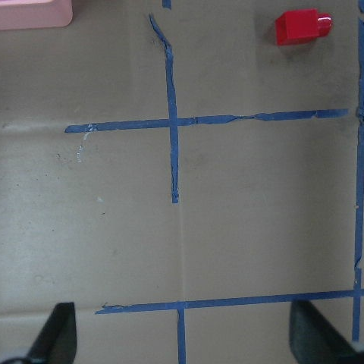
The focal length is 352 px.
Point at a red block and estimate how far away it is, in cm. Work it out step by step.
Location: (300, 27)
Edges: (275, 29), (332, 22)
Apparent span = √((332 − 275)² + (29 − 22)²) = 57 px
Physical span ≈ 6.2 cm
Depth = focal length × physical span ÷ apparent span = 352 × 6.2 ÷ 57 = 38.3 cm
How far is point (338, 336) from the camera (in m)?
0.115
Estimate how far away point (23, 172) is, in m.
0.438
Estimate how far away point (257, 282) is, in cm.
46.7
